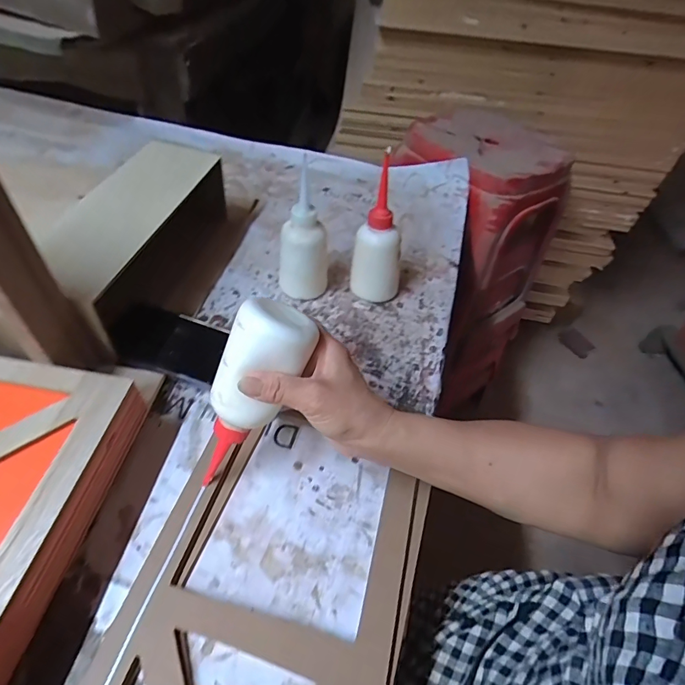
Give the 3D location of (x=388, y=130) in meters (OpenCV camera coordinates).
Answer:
(0.114, -0.521, 1.059)

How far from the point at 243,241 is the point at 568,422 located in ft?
4.151

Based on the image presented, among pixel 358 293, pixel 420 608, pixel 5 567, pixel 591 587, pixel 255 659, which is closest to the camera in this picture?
pixel 5 567

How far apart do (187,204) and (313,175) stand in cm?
29.8

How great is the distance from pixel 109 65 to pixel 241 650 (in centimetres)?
100.3

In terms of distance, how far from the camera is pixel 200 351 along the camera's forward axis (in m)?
0.486

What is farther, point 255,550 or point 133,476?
point 133,476

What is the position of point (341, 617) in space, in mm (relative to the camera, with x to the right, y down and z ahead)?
(-1, 209, 329)

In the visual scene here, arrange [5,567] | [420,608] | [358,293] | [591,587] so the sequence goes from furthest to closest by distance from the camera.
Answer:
1. [358,293]
2. [420,608]
3. [591,587]
4. [5,567]

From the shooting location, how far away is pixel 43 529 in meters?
0.295

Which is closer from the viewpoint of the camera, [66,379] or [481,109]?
[66,379]

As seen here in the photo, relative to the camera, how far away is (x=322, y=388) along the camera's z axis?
311 mm

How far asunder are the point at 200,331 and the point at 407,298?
26.7cm

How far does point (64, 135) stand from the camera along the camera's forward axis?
0.816 metres

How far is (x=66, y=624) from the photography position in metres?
0.318

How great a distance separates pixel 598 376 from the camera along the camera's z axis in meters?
1.499

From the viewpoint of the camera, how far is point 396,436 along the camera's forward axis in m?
0.329

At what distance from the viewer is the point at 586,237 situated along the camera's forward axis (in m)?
1.209

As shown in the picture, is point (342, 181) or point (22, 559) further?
point (342, 181)

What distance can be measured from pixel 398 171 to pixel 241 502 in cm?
63.4

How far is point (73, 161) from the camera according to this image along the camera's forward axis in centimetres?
74.5

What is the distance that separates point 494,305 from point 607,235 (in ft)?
1.694

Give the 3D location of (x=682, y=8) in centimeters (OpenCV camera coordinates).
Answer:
(66.9, -65.7, 85.0)
